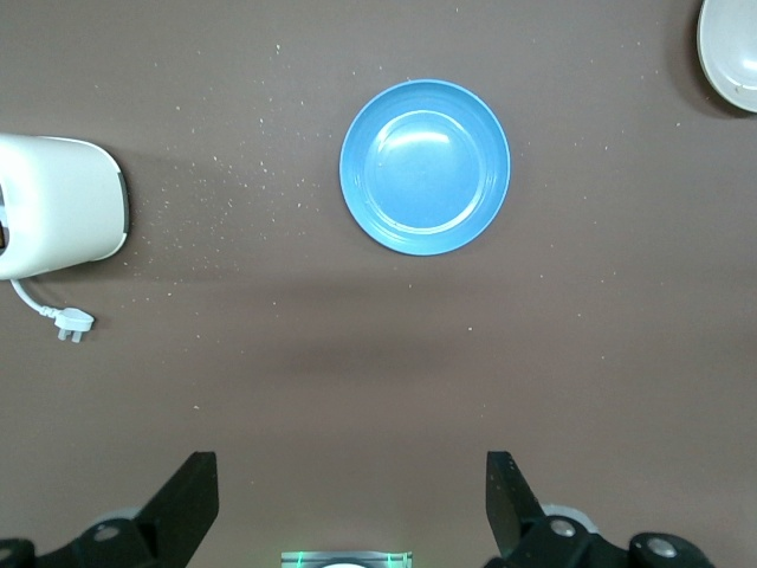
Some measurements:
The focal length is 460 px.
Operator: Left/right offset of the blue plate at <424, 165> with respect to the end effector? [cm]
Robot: 5.9 centimeters to the right
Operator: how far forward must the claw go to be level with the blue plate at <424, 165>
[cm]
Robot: Around 40.0 centimeters
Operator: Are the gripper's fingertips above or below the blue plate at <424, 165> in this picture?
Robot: Below
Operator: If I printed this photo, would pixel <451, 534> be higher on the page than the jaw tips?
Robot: No
